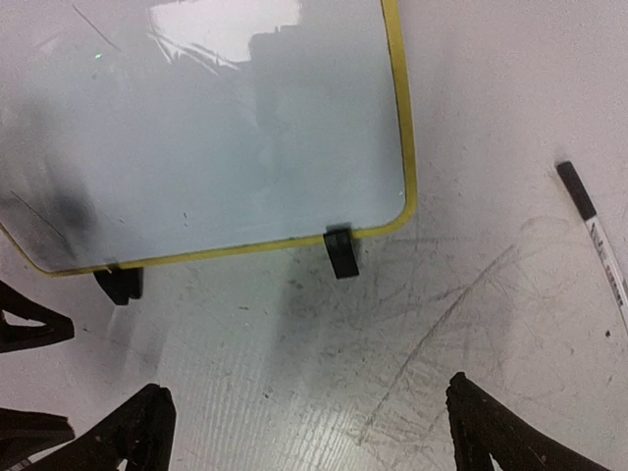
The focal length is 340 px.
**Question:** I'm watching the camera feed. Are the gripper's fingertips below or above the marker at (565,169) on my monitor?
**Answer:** In the frame, the gripper's fingertips are below the marker at (565,169).

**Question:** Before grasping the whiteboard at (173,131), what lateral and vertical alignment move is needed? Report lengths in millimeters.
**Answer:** 63 mm left and 68 mm up should do it.

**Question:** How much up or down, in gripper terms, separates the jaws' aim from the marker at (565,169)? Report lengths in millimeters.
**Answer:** Estimate: 48 mm up.

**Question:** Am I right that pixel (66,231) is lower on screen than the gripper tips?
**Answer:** No.

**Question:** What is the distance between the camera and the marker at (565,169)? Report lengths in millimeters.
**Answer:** The depth is 182 mm.

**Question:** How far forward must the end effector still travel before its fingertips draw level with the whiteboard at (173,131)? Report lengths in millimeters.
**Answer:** Around 88 mm forward.

